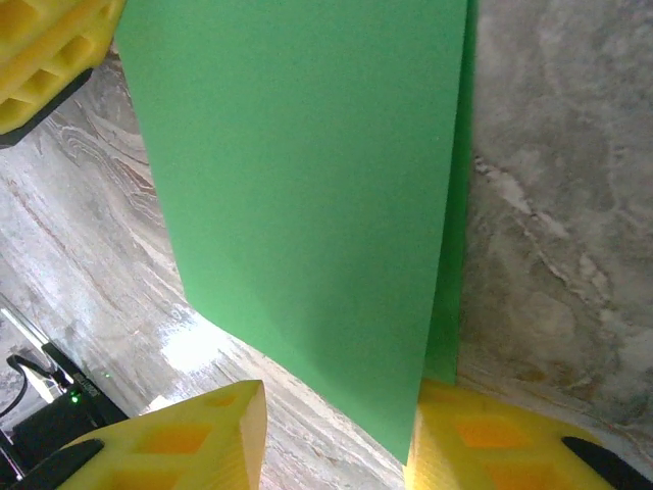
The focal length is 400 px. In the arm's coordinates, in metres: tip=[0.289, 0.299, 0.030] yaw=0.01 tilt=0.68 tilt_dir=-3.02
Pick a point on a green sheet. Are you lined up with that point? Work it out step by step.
Green sheet: at (298, 117)
Going straight down, the gripper lands at: (364, 362)
Offset right in the image ≈ -0.016 m
Offset up in the image ≈ 0.059 m
Image right, in the arm's axes = (cos(yaw), sin(yaw)) = (cos(0.01), sin(0.01)) = (1.000, 0.010)
Image up, in the arm's axes = (-sin(yaw), cos(yaw)) = (-0.010, 1.000)
Move = offset right × image right + offset up × image up = -0.016 × (1.000, 0.010) + 0.059 × (-0.010, 1.000) = (-0.017, 0.059) m
New position = tip + move = (0.289, 0.299) + (-0.017, 0.059) = (0.272, 0.358) m
Length of the move = √((-0.017)² + 0.059²) = 0.061 m
Lined up (within 0.02 m)? 0.061 ≥ 0.02, so no
